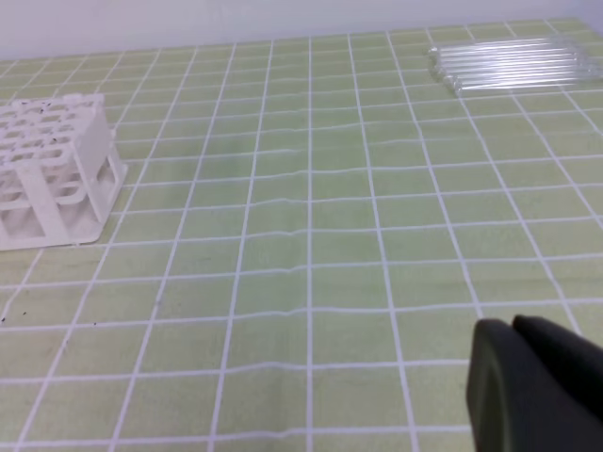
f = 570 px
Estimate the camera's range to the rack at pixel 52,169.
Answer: That's 37.5 cm.
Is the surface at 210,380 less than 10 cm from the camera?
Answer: no
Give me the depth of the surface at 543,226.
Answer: Its depth is about 37.9 cm.
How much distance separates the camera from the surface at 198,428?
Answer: Somewhere near 27.9 cm.
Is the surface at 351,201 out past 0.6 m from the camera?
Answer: no
